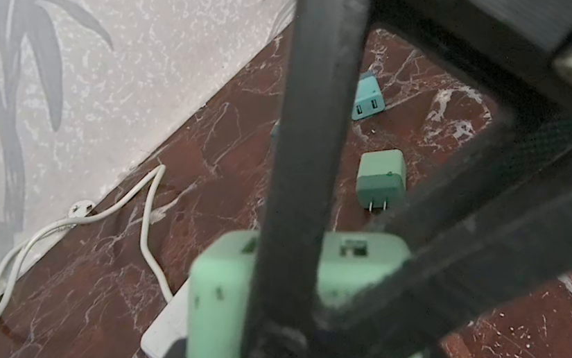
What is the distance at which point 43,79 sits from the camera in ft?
1.834

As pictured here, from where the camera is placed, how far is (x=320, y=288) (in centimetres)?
8.1

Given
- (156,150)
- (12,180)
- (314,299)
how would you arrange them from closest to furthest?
(314,299) → (12,180) → (156,150)

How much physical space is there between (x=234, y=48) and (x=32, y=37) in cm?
29.1

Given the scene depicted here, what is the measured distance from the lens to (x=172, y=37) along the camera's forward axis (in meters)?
0.659

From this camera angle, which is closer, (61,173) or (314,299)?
(314,299)

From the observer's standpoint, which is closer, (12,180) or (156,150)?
(12,180)

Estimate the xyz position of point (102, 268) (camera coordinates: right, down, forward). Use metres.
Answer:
(-0.191, 0.083, 0.521)

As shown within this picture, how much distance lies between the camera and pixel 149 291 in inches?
18.73

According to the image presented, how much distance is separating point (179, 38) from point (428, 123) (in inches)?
15.04

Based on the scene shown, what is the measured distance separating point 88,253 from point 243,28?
0.388 m

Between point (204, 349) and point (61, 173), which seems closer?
point (204, 349)

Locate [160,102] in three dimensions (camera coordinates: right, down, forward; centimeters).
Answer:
(-17.8, -10.6, 67.1)

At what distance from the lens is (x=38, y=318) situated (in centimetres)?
50.8

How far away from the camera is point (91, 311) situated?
1.596ft

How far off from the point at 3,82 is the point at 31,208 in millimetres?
145

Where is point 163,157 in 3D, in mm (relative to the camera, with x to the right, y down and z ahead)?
(-159, -31, 623)

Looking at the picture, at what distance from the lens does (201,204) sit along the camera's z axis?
53.3 cm

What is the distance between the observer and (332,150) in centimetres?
6.7

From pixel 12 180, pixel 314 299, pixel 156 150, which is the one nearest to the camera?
pixel 314 299

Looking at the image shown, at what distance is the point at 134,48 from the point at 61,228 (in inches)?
9.05

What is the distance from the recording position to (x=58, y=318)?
497 millimetres

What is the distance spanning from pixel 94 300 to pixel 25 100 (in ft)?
0.766
